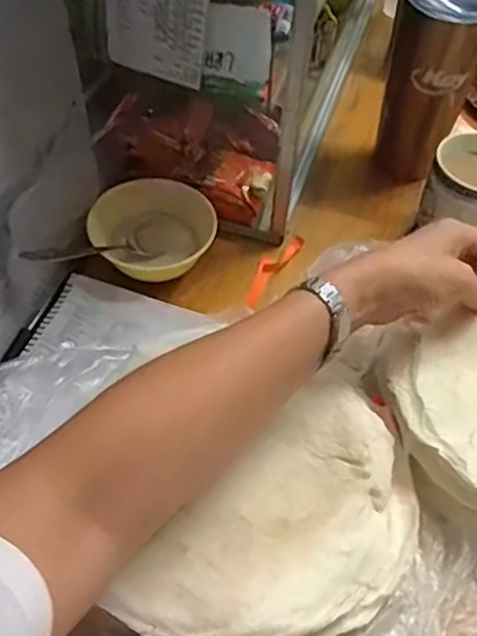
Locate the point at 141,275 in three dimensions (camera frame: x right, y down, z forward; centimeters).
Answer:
(-8.9, -3.8, 56.0)

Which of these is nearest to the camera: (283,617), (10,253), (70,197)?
(283,617)

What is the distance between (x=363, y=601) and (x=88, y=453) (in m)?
0.22

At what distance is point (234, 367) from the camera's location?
35.7 centimetres

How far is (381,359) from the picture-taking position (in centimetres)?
50.1

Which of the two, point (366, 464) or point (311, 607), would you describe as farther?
point (366, 464)

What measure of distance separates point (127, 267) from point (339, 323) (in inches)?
9.06

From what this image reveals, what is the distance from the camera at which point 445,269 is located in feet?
1.38

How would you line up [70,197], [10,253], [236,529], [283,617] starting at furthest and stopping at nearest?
[70,197]
[10,253]
[236,529]
[283,617]

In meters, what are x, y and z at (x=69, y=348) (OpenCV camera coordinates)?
(-0.135, 0.025, 0.484)

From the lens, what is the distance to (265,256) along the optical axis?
59.8cm

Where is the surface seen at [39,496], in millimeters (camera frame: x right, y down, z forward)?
(-97, 88, 292)

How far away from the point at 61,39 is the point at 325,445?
0.36 meters

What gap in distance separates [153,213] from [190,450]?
0.31 meters

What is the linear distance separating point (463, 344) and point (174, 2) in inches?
13.37

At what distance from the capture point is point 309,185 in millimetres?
669

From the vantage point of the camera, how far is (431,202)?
1.874 feet

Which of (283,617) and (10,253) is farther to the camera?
(10,253)

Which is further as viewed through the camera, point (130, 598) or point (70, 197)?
point (70, 197)

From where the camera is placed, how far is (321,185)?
2.212 ft

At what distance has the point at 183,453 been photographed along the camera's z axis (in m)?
0.33

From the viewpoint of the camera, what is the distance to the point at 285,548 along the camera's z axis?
15.24 inches

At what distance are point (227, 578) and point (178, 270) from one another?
0.972 ft
